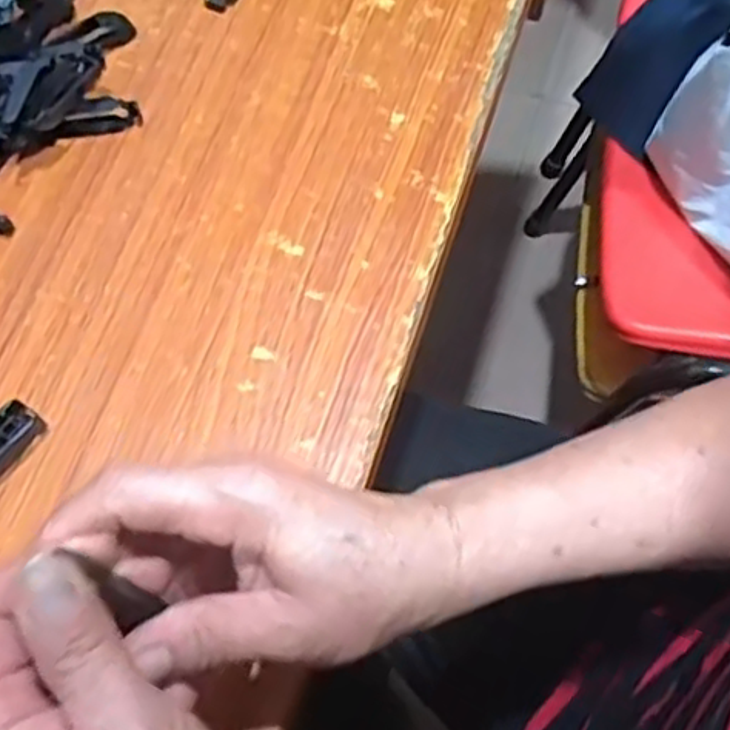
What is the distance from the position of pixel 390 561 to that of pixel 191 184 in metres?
0.240

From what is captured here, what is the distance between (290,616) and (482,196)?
908 millimetres

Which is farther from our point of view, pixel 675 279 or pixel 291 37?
pixel 675 279

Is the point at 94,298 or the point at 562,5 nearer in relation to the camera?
the point at 94,298

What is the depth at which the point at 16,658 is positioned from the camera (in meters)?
0.256

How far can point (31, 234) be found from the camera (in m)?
0.443

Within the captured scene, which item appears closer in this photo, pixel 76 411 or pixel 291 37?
pixel 76 411

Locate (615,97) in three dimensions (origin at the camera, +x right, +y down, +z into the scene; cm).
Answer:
(19.4, -20.7, 71.6)

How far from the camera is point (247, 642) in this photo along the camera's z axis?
0.281 metres

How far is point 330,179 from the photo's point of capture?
0.452 metres

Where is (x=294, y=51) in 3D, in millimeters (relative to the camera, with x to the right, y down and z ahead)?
(-37, -165, 485)

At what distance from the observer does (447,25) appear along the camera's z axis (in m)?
0.488

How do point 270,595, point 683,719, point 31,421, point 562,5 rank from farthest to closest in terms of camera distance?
point 562,5 > point 31,421 > point 683,719 > point 270,595

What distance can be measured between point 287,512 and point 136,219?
0.716 feet

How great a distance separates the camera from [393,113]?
0.467 m

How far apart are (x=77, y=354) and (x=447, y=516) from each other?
0.655 feet

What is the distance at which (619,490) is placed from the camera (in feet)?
1.067

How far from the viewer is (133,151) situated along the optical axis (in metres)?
0.462

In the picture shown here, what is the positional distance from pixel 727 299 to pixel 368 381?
0.334 meters

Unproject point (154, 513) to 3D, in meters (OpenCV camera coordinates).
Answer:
(-0.066, 0.047, 0.279)

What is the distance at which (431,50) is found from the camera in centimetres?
48.2

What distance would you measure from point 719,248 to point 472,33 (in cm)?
25.7

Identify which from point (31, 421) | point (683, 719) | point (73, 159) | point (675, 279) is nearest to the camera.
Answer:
point (683, 719)
